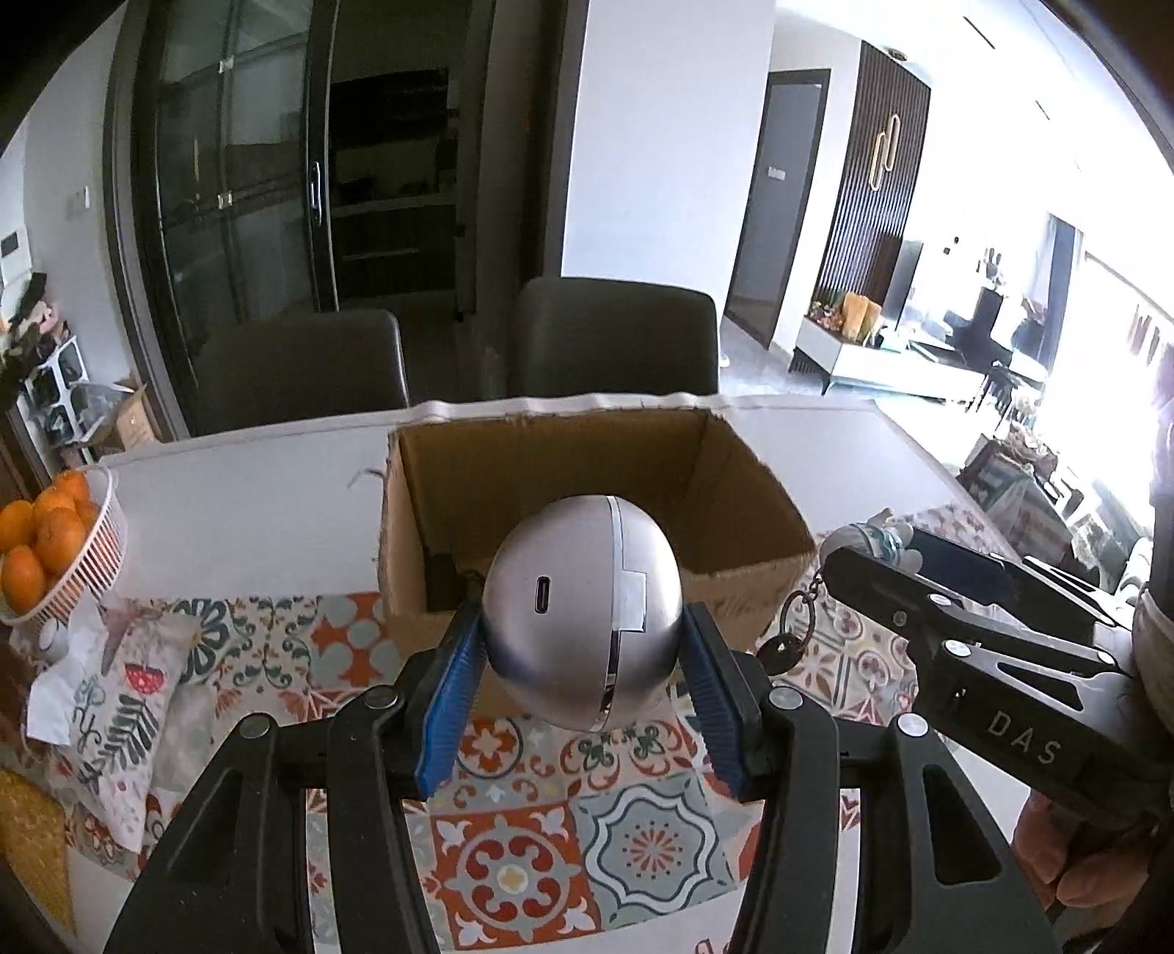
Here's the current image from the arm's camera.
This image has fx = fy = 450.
Q: Looking at the picture, what's the actual width of the silver egg-shaped gadget near <580, 604>?
A: 4.9 centimetres
Q: Length of the straight line joining the brown cardboard box near <462, 481> and the silver egg-shaped gadget near <580, 604>?
A: 23.1 centimetres
Q: closest to cam between the silver egg-shaped gadget near <580, 604> and the patterned tile-print cloth near <552, 833>?
A: the silver egg-shaped gadget
